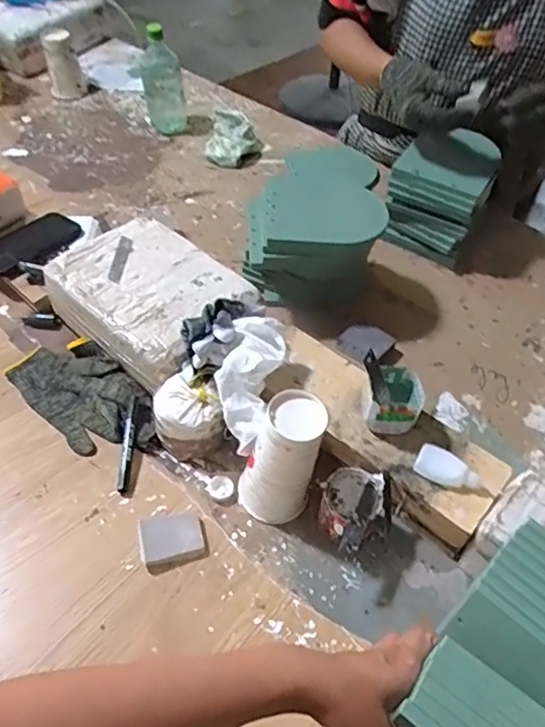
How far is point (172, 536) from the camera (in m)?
0.619
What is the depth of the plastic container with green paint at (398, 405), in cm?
66.6
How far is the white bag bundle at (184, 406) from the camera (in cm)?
69.0
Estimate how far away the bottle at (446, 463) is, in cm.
63.3
